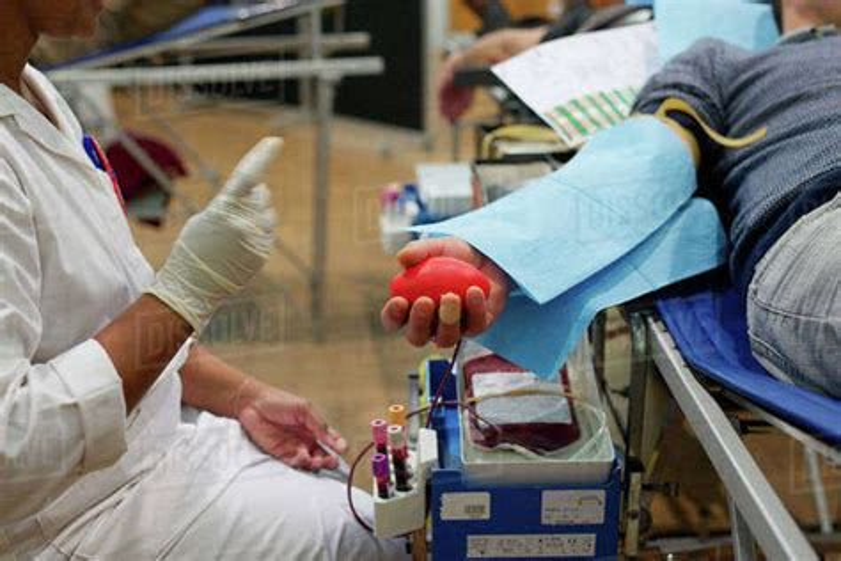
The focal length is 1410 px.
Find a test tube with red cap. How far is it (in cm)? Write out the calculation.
Position in the image: (400, 457)
Edges: (394, 425), (403, 490)
Size in the image = √((403 - 394)² + (490 - 425)²) = 66 px
Real size ≈ 5.9 cm
Distance = focal length × real size / size in the image = 1410 × 5.9 / 66 = 126.0 cm
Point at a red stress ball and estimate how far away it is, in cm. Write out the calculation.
Position in the image: (439, 279)
Edges: (391, 284), (487, 277)
Size in the image = √((487 - 391)² + (284 - 277)²) = 96 px
Real size ≈ 8.1 cm
Distance = focal length × real size / size in the image = 1410 × 8.1 / 96 = 119.0 cm
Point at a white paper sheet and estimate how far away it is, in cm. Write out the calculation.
Position in the image: (584, 79)
Edges: (520, 98), (659, 55)
Size in the image = √((659 - 520)² + (98 - 55)²) = 145 px
Real size ≈ 18.1 cm
Distance = focal length × real size / size in the image = 1410 × 18.1 / 145 = 176.0 cm
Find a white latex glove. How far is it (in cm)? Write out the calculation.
Position in the image: (222, 242)
Edges: (180, 315), (281, 139)
Size in the image = √((281 - 180)² + (315 - 139)²) = 203 px
Real size ≈ 17.1 cm
Distance = focal length × real size / size in the image = 1410 × 17.1 / 203 = 118.8 cm
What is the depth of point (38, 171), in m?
1.174
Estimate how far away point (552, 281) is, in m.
1.299
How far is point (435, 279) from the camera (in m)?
1.189
